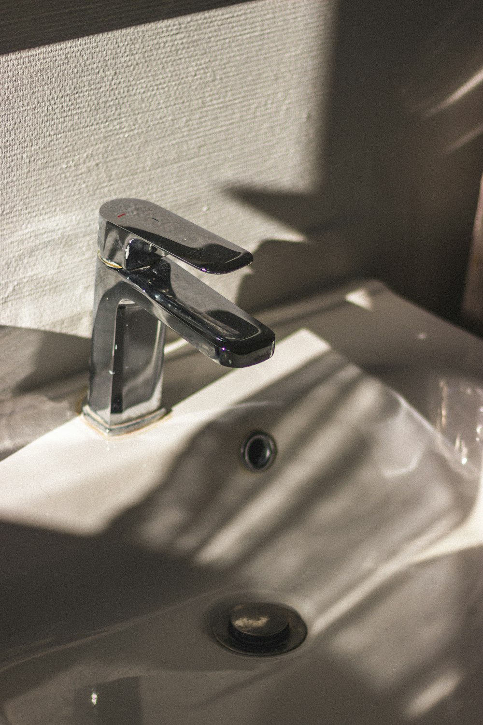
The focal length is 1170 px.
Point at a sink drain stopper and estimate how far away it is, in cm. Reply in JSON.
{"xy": [260, 629], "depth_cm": 74.4}
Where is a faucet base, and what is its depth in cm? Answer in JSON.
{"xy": [121, 426], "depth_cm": 78.3}
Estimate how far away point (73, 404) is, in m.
0.81
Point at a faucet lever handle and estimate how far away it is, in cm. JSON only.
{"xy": [161, 238], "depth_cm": 68.2}
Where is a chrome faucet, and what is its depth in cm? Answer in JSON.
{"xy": [155, 307], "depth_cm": 69.9}
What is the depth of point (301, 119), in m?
0.88
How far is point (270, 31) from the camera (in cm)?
82.4
